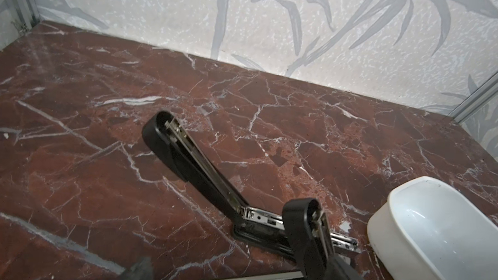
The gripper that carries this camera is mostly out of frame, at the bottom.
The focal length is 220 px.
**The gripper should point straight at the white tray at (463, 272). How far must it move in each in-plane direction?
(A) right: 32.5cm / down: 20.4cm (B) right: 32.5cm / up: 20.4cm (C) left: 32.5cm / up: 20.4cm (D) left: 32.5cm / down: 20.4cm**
(A) right: 32.5cm / down: 20.4cm

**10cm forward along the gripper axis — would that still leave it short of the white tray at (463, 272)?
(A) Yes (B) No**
(A) Yes

